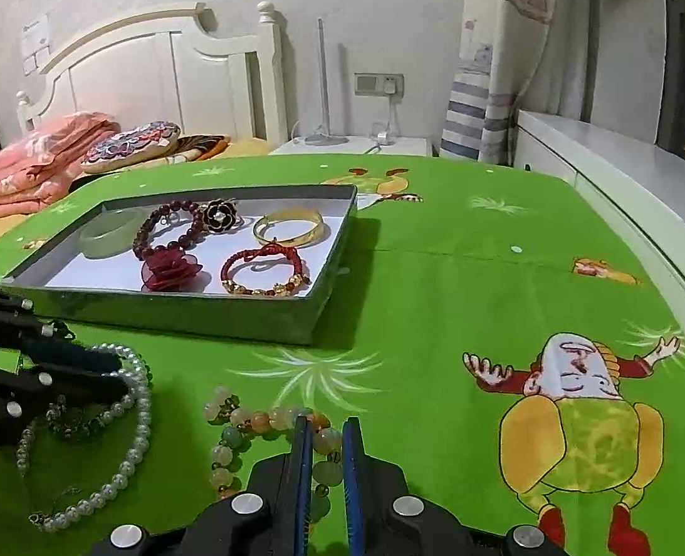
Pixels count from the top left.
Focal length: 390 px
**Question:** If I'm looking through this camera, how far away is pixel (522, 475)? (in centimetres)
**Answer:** 13.5 cm

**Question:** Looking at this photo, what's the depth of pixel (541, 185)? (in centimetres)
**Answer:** 45.5 cm

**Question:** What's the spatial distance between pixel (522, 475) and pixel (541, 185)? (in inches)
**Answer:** 16.7 in

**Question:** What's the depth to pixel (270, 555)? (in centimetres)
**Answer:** 6.1 cm

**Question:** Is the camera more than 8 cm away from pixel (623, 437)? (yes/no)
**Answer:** Yes

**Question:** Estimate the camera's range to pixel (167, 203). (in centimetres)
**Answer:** 37.0 cm

